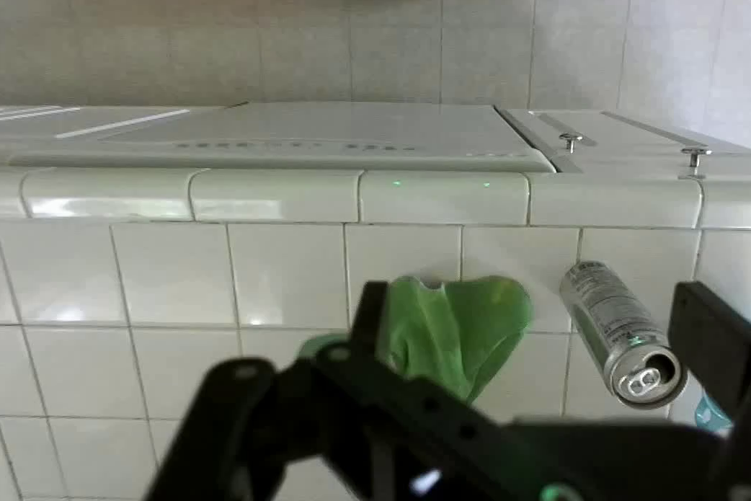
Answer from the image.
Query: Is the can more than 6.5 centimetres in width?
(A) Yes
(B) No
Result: B
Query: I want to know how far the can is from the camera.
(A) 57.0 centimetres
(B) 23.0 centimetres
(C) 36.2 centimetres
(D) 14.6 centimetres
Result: C
